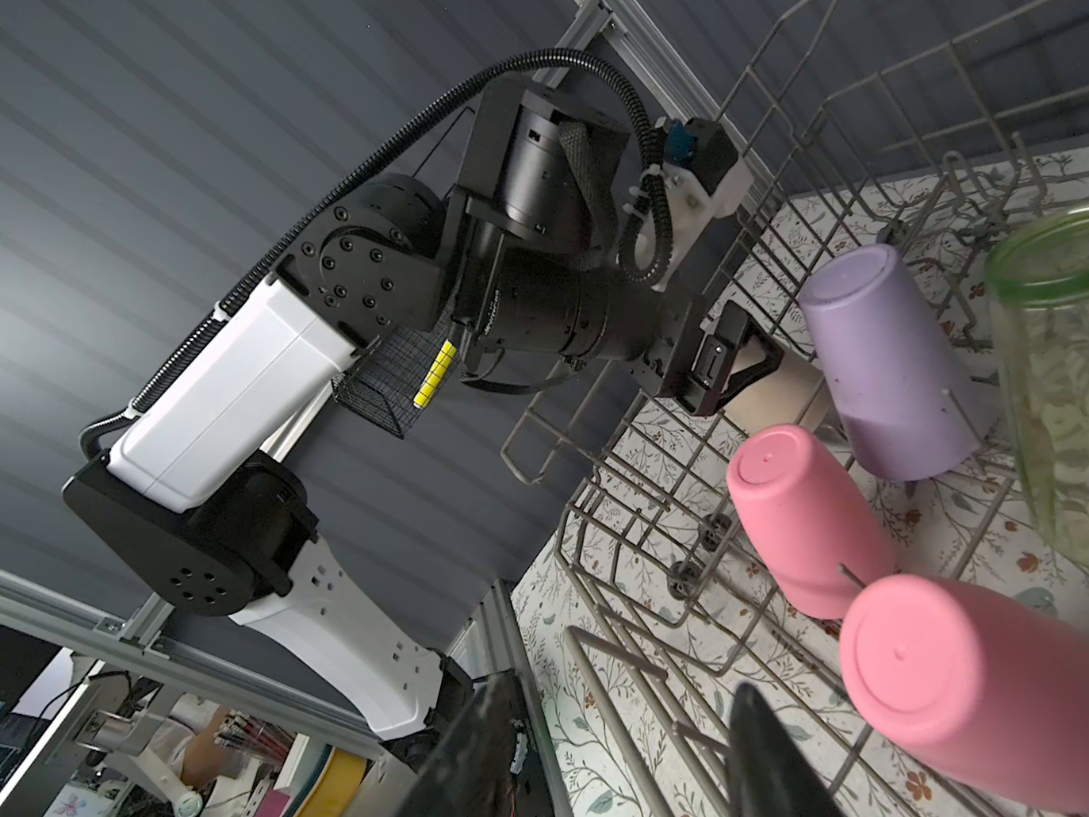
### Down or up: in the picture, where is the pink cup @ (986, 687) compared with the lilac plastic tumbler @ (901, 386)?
down

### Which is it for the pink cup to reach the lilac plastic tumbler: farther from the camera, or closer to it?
farther

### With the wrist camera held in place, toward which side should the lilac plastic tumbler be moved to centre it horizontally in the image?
left

